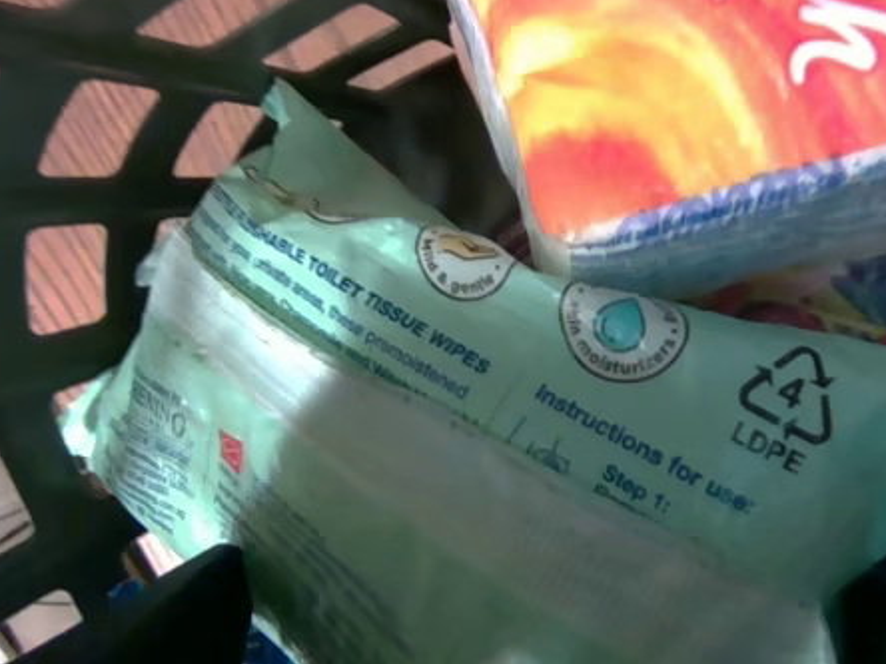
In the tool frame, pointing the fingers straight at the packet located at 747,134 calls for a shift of 27 mm to the right and 63 mm up.
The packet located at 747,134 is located 68 mm from the end effector's fingertips.
